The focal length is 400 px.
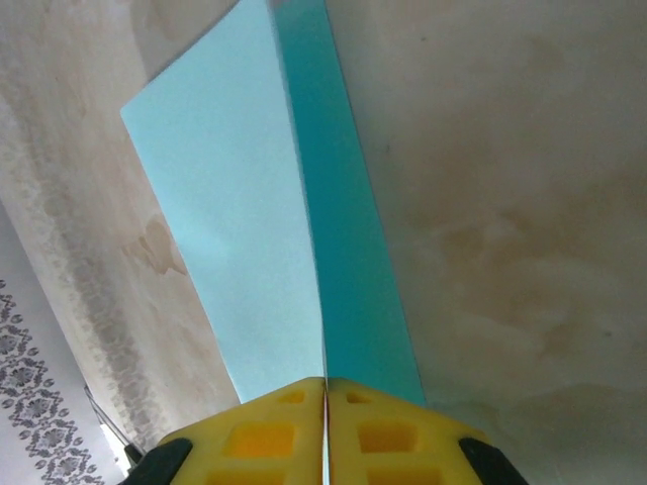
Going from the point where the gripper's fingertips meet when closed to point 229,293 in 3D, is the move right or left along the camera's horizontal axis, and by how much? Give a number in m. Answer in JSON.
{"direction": "left", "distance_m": 0.034}

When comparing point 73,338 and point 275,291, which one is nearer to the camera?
point 275,291

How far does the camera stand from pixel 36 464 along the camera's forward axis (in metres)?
0.64

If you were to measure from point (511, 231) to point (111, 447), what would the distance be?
84.3cm

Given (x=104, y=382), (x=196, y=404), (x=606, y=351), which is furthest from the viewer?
(x=104, y=382)

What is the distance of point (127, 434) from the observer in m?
0.52

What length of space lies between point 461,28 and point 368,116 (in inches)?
0.91

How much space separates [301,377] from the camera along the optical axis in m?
0.13

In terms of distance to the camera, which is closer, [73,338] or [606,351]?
[606,351]

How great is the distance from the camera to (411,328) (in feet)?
0.30

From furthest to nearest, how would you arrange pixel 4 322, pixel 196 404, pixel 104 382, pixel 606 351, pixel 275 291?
pixel 4 322 > pixel 104 382 > pixel 196 404 > pixel 275 291 > pixel 606 351

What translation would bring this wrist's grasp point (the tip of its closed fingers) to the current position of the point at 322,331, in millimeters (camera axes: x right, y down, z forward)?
(-1, -13, 12)

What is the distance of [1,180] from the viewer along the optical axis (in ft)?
1.58

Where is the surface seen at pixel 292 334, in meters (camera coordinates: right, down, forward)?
(-0.009, 0.027, 0.121)

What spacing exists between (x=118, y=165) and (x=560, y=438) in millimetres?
193

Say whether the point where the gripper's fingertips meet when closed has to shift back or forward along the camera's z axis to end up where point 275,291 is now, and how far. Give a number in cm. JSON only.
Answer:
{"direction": "forward", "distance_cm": 2.6}

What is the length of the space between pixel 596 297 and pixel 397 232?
0.04m

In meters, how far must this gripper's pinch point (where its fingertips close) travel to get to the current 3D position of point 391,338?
0.02

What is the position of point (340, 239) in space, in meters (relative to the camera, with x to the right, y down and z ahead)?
(0.004, -0.002, 0.092)

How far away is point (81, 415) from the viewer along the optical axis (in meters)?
0.68

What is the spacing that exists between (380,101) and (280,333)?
7.9 cm

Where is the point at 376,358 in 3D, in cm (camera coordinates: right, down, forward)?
(1.3, 2.7, 9.7)

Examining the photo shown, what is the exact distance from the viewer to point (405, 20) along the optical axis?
0.220 ft

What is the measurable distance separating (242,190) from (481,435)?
0.271ft

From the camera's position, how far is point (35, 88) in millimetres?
236

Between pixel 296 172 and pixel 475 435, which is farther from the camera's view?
pixel 296 172

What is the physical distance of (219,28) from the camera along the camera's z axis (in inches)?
3.89
